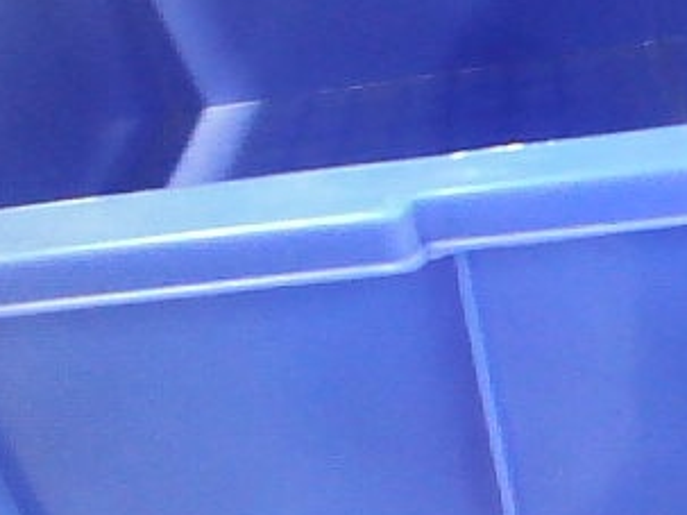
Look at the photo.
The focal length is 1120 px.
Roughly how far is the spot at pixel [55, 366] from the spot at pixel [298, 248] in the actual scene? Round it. About 8 centimetres
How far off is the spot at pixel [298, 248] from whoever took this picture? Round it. About 24 centimetres
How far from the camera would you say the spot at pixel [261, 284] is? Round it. About 24 centimetres
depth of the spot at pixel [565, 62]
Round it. About 68 centimetres
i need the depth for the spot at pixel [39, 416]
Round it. About 29 centimetres
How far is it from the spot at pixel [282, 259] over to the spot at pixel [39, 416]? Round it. About 9 centimetres
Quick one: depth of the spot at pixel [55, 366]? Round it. About 28 centimetres
